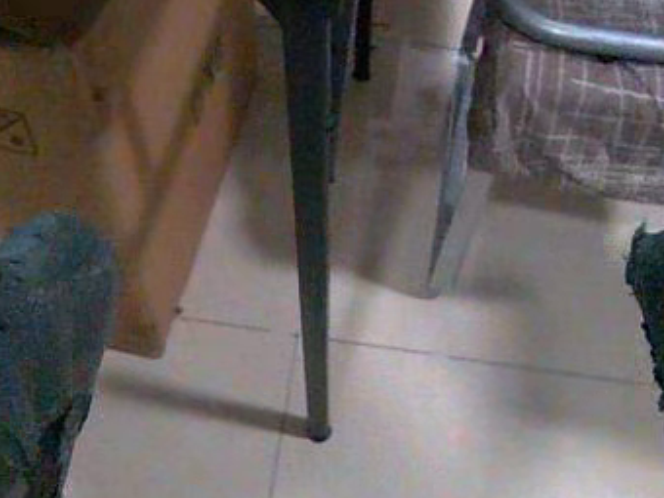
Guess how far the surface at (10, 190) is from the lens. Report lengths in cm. The camera is 67.9 centimeters from the surface at (10, 190).
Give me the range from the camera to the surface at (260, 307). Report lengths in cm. Roughly 96.2 centimeters.
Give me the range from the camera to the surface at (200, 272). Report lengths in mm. That's 986 millimeters.
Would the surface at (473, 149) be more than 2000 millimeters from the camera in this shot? no
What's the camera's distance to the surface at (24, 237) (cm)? Roughly 8.6 centimeters from the viewpoint.
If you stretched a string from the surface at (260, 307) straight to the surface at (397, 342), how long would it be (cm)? About 16.8 centimeters.
